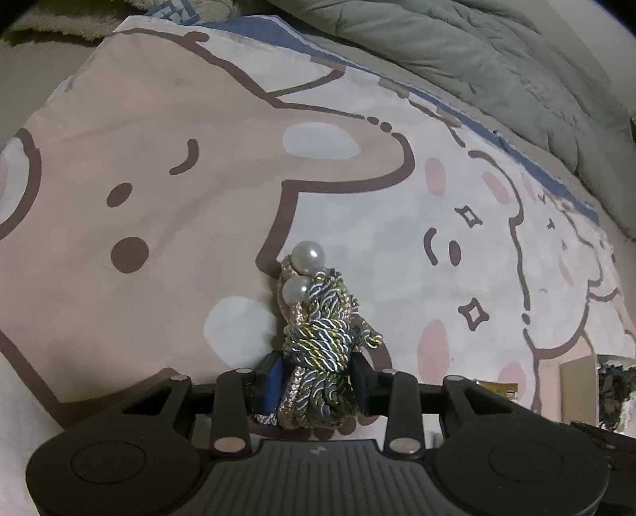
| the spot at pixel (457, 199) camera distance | 253 millimeters |
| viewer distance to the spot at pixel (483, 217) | 259 millimeters |
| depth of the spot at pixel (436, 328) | 197 millimeters |
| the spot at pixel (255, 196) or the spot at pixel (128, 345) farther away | the spot at pixel (255, 196) |
